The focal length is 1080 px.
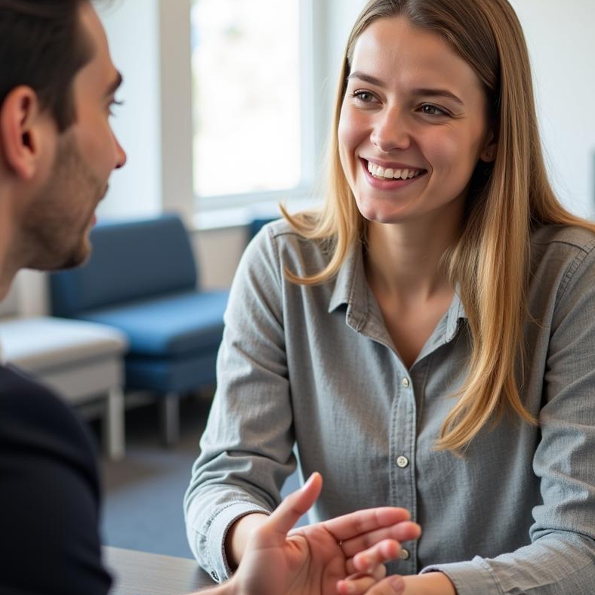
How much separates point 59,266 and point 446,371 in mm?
742

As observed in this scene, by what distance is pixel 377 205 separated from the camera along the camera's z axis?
5.27 ft

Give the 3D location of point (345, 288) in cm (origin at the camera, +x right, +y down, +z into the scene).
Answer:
(7, -1, 168)

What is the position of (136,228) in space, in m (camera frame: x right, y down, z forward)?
(-0.75, -0.32, 5.05)

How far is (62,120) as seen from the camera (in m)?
0.94

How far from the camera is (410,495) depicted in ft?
5.23

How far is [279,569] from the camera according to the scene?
1.22 m

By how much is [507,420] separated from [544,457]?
0.09 meters

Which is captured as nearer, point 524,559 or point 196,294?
point 524,559

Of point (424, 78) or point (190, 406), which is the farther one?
point (190, 406)

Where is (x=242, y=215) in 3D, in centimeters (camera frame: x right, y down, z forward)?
(-32, -48, 635)

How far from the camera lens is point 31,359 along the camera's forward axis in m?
3.98

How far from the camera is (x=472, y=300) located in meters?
1.60

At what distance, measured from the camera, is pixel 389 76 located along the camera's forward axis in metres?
1.57

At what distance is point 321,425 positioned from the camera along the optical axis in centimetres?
166

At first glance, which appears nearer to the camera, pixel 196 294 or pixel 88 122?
pixel 88 122

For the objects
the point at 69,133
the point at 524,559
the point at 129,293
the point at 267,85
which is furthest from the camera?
the point at 267,85

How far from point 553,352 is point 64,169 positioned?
826 millimetres

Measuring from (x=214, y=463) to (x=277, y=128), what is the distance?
5571 mm

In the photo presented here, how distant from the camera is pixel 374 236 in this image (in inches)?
68.7

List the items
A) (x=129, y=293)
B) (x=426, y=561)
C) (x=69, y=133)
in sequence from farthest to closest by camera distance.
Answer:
(x=129, y=293), (x=426, y=561), (x=69, y=133)

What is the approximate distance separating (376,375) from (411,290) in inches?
6.2

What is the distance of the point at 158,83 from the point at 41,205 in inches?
181
